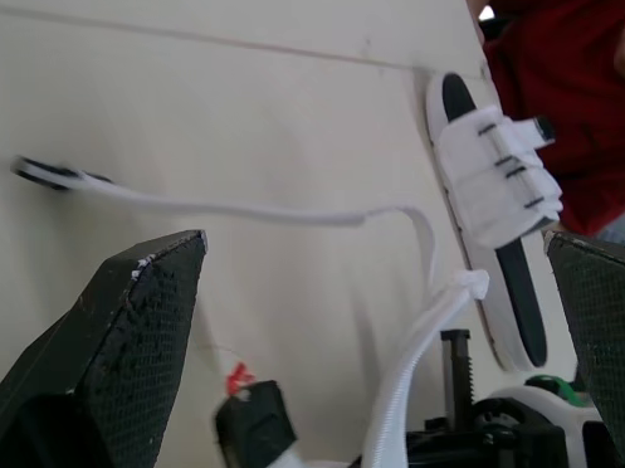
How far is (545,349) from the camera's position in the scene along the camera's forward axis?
42.3 centimetres

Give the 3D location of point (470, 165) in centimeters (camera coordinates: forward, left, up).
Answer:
(38.0, -12.4, 5.4)

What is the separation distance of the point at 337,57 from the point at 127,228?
197 mm

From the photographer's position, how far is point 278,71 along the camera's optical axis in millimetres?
249

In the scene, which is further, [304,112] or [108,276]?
[304,112]

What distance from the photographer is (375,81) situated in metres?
0.340

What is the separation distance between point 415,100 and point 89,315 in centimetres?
36.7

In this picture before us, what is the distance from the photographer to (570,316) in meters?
0.091

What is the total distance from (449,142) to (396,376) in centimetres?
29.3

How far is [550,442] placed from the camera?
199 mm

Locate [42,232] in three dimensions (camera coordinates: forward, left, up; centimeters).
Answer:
(13.8, 7.4, 0.1)

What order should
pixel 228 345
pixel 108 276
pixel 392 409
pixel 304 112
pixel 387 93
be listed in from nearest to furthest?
1. pixel 108 276
2. pixel 392 409
3. pixel 228 345
4. pixel 304 112
5. pixel 387 93

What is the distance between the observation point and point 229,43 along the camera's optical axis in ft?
0.734

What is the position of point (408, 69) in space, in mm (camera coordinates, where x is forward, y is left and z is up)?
(397, -78, 135)

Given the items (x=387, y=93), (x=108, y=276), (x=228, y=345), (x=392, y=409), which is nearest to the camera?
(x=108, y=276)

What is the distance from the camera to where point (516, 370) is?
40.4 centimetres

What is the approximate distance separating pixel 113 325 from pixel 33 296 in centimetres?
8.4

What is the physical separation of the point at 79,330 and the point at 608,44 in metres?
1.024

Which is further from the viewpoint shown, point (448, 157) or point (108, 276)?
point (448, 157)

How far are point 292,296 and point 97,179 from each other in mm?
95

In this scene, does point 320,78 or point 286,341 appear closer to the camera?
point 286,341

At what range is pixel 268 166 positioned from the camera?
22.3 centimetres

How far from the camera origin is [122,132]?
0.165 m
